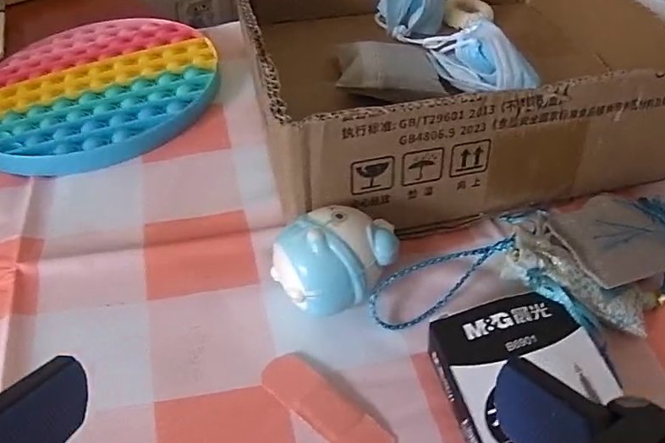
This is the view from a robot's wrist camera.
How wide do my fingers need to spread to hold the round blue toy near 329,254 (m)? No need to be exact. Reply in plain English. Measured across, the round blue toy near 329,254 comes to 0.04 m.
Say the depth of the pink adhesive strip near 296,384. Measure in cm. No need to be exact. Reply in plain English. From where the picture was taken, the pink adhesive strip near 296,384 is about 26 cm away.
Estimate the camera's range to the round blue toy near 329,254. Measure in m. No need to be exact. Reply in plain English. The round blue toy near 329,254 appears at a camera distance of 0.26 m.
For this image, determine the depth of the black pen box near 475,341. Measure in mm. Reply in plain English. From the viewpoint of this photo, the black pen box near 475,341 is 241 mm away.
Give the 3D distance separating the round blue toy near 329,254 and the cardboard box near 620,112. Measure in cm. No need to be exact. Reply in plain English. Measured in 3D, the distance from the round blue toy near 329,254 to the cardboard box near 620,112 is 17 cm.
